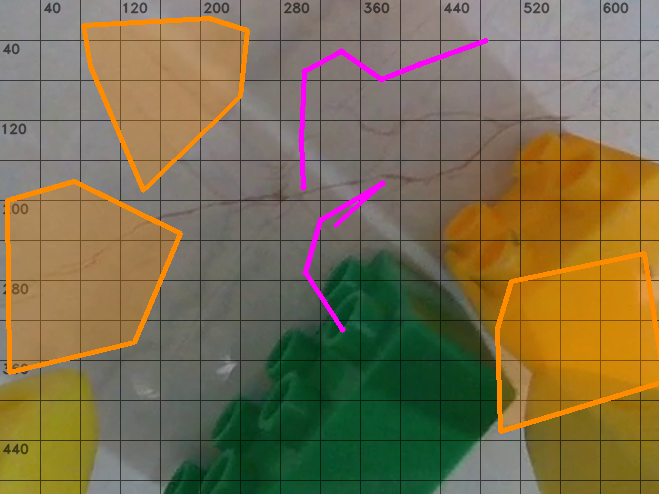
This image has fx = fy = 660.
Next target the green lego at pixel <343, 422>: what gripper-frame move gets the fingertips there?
Head 0.4 cm to the right, 0.2 cm down and 0.1 cm back.
